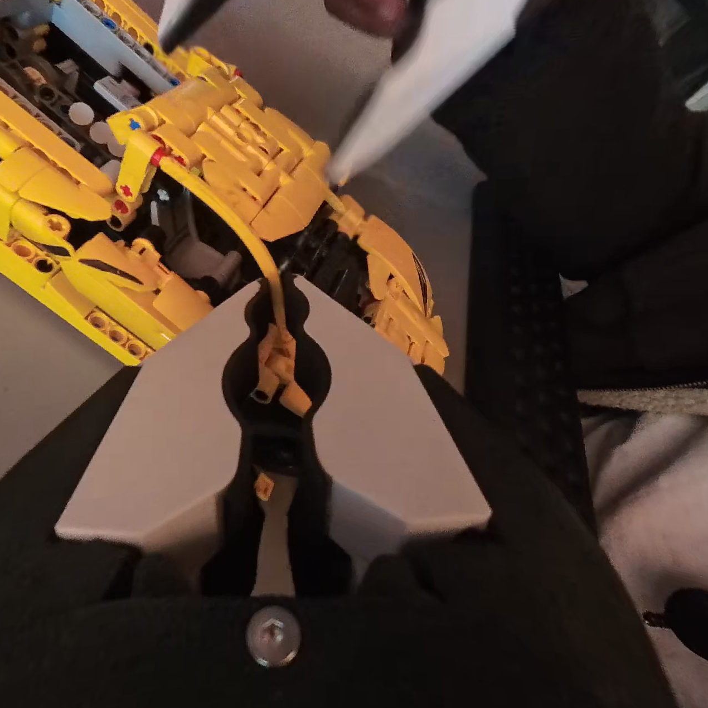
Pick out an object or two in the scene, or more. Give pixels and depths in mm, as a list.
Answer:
- thin yellow hose (236,219): 126 mm

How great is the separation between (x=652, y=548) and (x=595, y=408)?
0.11 meters

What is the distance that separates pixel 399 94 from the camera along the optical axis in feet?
0.39

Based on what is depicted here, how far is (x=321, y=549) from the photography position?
18.4 centimetres

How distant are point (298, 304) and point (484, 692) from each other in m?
0.09

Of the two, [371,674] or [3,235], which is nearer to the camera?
[371,674]

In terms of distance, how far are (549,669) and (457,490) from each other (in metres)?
0.03

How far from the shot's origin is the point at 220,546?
0.07m

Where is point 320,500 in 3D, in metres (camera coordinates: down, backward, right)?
(0.023, -0.073, -0.006)

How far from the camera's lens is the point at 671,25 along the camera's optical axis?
1.04 meters

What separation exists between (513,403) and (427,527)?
9.50 inches

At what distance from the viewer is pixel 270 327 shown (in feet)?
0.47

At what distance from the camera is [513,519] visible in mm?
73

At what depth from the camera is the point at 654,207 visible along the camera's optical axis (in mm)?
358

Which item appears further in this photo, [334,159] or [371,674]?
[334,159]

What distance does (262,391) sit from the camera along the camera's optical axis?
14.8 cm

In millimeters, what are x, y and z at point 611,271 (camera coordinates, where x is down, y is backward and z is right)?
(-70, -400, 202)
